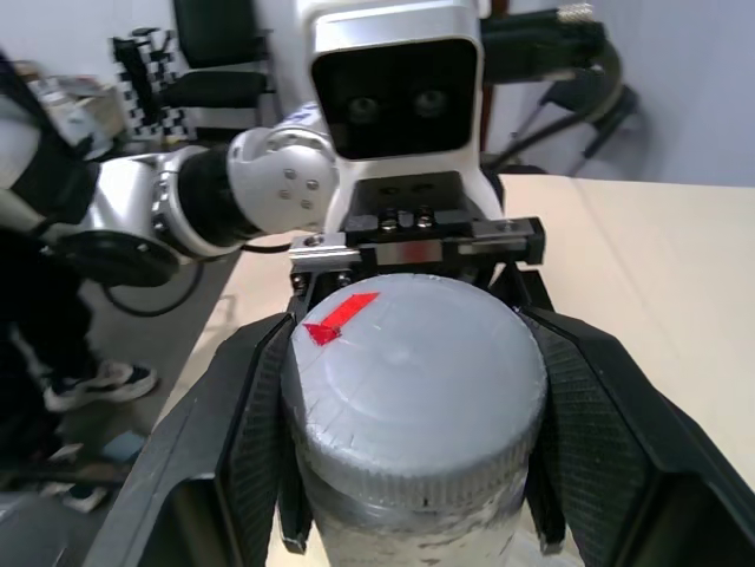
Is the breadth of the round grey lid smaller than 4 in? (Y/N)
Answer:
Y.
